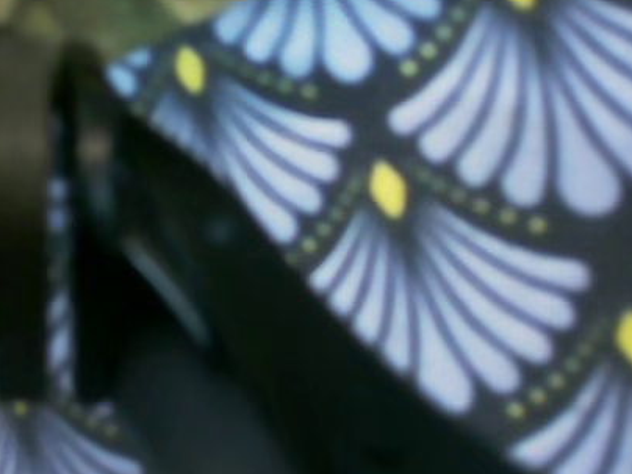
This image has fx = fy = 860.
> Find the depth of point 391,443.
2.6 in
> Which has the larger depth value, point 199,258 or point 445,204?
Point 445,204
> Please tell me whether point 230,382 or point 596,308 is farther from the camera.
Point 596,308
